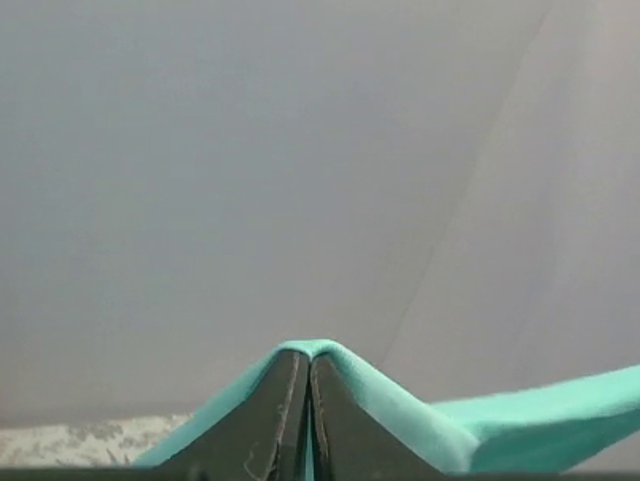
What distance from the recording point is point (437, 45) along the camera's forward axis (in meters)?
0.940

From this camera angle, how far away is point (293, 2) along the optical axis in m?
0.799

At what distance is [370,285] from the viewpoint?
111.8cm

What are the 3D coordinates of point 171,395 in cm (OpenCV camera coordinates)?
(-23.9, 25.0, 98.6)

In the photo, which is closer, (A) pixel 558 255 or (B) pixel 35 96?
(B) pixel 35 96

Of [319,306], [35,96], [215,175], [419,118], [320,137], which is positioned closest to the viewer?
[35,96]

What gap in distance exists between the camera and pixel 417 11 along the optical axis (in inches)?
35.29

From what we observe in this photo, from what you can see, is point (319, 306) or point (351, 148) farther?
point (319, 306)

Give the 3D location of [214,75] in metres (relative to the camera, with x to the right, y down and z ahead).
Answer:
(-0.132, -0.204, 0.790)

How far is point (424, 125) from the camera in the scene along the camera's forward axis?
1005 mm

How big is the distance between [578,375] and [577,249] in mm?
188

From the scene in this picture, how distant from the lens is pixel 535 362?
979 millimetres

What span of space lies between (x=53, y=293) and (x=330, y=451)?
0.806 meters

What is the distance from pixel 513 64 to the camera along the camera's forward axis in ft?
3.390

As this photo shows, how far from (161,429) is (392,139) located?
575 millimetres

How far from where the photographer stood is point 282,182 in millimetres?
919

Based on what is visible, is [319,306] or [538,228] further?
[319,306]

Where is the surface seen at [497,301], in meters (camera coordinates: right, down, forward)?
(0.297, 0.103, 1.046)

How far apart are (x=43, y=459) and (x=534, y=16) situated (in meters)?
0.973

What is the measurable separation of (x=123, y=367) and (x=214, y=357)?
0.148 metres

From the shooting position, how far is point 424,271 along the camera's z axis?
117.8cm

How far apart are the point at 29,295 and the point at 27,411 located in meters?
0.192

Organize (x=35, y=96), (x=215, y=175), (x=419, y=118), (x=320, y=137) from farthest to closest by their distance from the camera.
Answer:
(x=419, y=118)
(x=320, y=137)
(x=215, y=175)
(x=35, y=96)
